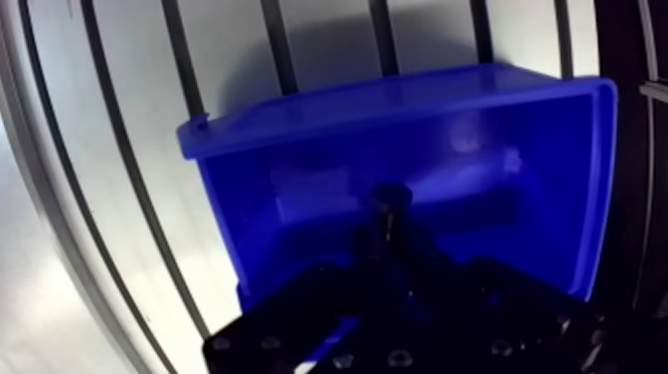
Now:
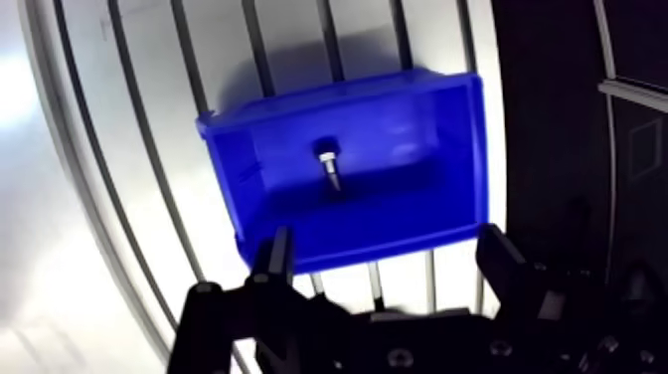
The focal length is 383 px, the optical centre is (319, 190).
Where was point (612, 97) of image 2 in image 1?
[654, 101]
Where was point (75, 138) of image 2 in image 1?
[40, 147]
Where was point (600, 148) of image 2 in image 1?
[639, 154]
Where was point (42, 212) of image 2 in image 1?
[10, 234]
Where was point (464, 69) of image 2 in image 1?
[559, 65]
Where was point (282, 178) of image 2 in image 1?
[307, 209]
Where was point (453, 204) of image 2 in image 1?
[539, 254]
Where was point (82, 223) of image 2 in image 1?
[54, 251]
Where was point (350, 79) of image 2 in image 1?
[407, 72]
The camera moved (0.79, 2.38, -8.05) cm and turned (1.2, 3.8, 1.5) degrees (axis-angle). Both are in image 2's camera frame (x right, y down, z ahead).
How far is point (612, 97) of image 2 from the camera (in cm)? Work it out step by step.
Match in image 1: (654, 101)
Lens distortion: too large to triangulate
Depth ≈ 119.2 cm
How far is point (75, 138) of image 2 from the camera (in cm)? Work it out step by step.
Match in image 1: (40, 147)
Lens distortion: too large to triangulate
Depth ≈ 26.7 cm
